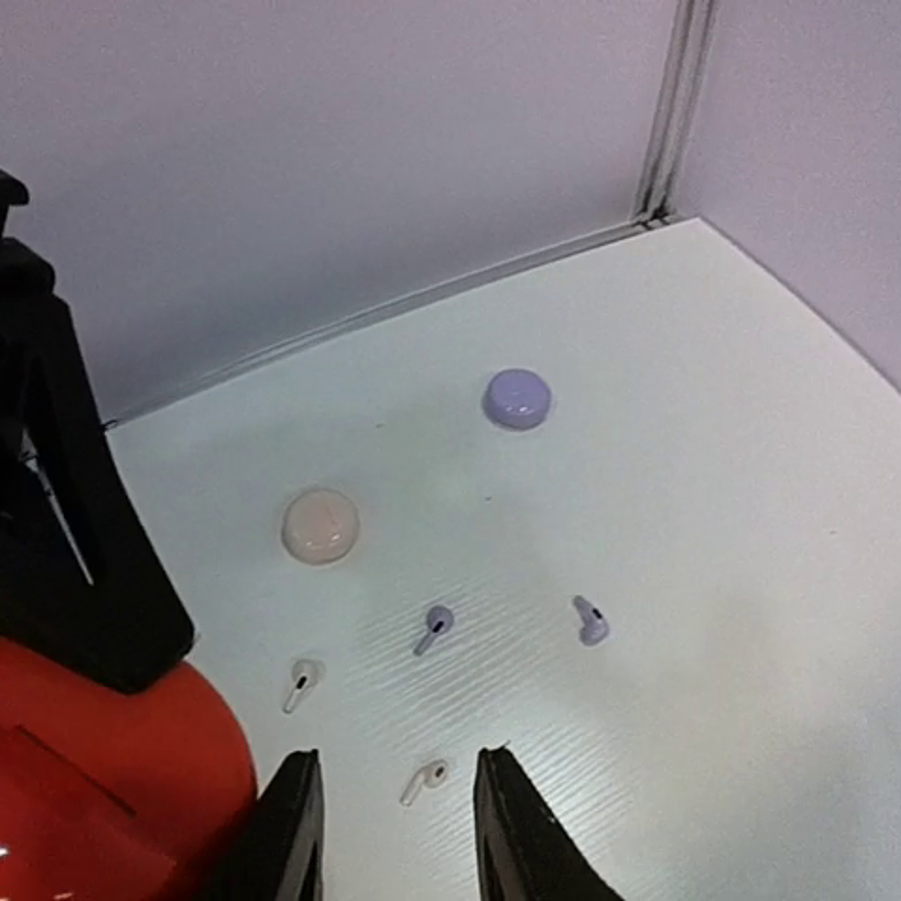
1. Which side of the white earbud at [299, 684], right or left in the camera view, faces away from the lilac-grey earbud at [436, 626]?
Left
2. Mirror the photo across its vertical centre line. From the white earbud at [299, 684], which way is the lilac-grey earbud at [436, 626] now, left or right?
Left
